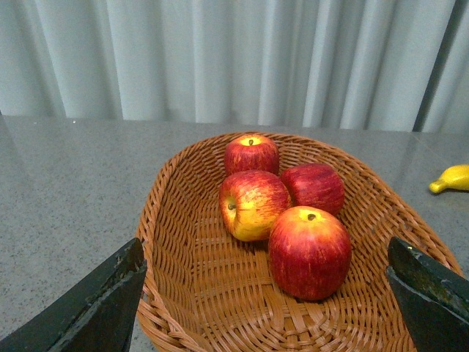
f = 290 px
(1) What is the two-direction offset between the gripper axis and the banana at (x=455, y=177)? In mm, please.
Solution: The gripper should go 307 millimetres right and 134 millimetres down.
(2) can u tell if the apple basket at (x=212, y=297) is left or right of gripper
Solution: I'd say left.
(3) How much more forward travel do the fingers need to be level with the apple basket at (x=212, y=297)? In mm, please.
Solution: 84 millimetres more.
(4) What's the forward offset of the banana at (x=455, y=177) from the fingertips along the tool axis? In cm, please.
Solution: 28.1 centimetres.
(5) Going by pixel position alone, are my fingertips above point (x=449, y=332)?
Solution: Yes.
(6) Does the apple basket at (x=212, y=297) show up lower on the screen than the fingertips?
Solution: Yes.
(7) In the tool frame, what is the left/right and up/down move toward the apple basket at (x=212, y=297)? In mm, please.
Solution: It's 27 millimetres left and 136 millimetres down.
